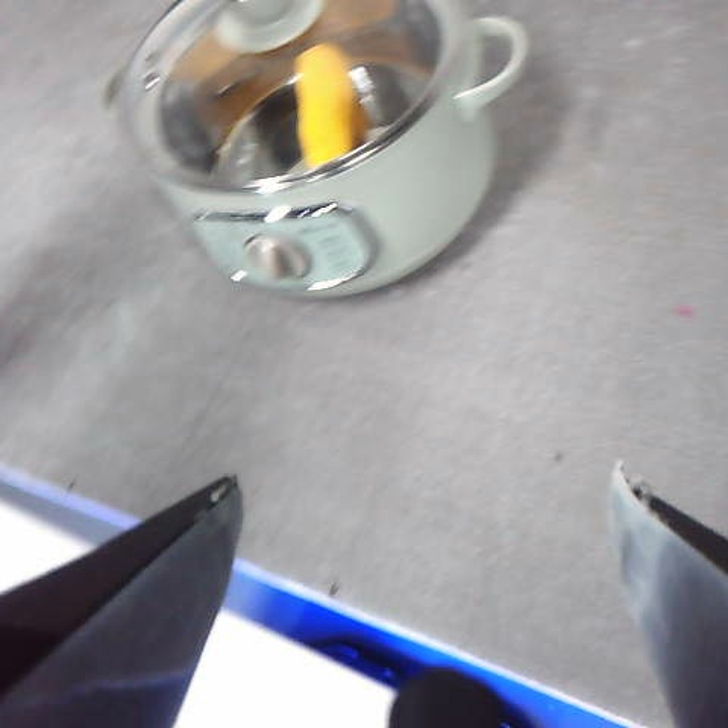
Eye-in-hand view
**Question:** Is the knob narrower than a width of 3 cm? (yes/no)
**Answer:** No

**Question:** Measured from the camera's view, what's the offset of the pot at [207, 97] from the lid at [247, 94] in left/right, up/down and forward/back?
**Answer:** Left 2.3 cm, then down 1.4 cm, then back 2.9 cm

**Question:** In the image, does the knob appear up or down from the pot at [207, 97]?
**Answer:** Down

